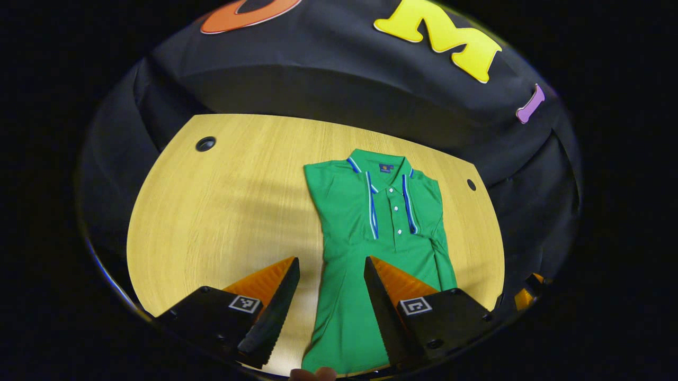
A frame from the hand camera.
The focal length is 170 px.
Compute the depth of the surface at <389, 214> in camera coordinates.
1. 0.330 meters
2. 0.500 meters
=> 1
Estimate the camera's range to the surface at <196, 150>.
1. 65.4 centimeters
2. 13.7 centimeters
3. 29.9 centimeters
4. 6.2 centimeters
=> 3
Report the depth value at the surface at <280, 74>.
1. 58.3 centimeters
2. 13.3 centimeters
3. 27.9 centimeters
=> 3
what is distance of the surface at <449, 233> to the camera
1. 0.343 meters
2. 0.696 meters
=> 1
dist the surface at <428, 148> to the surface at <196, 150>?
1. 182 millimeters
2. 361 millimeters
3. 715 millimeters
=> 3
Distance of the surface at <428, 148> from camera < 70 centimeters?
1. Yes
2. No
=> 1
